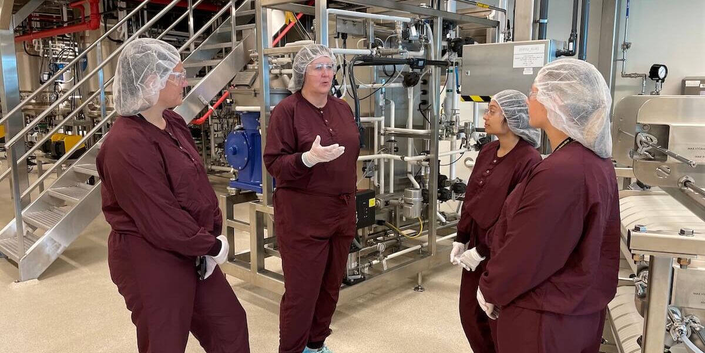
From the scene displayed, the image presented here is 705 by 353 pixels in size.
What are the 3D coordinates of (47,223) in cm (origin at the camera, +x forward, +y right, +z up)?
(386, -233, -36)

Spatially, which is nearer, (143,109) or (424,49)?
(143,109)

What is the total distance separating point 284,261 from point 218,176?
17.1 feet

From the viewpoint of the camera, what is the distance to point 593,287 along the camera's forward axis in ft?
4.54

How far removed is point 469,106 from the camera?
5410 mm

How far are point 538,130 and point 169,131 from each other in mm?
1444

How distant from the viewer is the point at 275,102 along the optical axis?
9.93 ft

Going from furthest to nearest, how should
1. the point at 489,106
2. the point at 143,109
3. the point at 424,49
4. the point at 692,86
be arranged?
1. the point at 692,86
2. the point at 424,49
3. the point at 489,106
4. the point at 143,109

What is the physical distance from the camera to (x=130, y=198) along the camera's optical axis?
63.1 inches

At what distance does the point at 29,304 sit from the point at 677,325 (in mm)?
3537

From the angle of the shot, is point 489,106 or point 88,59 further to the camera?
point 88,59

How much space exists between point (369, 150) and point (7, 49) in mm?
2958

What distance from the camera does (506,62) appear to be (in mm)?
2551

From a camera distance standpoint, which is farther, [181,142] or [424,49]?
[424,49]

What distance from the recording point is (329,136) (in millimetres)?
2379

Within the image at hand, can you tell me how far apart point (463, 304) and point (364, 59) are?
145 cm

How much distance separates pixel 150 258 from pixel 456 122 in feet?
8.95

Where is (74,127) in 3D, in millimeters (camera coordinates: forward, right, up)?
(7867, -4328, 756)

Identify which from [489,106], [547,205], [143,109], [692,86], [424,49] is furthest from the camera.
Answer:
[692,86]

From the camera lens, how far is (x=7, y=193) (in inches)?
265

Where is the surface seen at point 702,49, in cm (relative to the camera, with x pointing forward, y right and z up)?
(475, 330, 119)

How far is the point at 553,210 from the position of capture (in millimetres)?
1306

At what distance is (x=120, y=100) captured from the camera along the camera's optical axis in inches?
66.3
